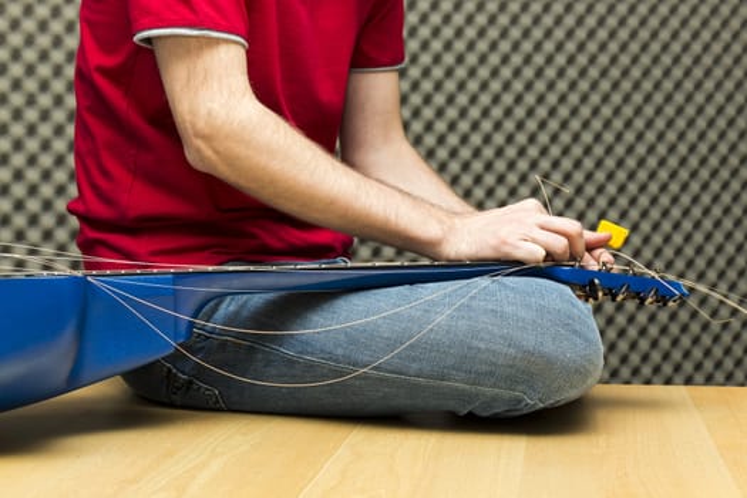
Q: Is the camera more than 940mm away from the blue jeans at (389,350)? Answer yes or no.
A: Yes
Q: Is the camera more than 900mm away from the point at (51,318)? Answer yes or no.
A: Yes
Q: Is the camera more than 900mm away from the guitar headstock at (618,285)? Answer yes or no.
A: Yes
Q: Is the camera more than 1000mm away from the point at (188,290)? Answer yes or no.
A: Yes
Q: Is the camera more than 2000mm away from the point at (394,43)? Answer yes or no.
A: Yes
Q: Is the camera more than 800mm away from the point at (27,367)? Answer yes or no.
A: Yes
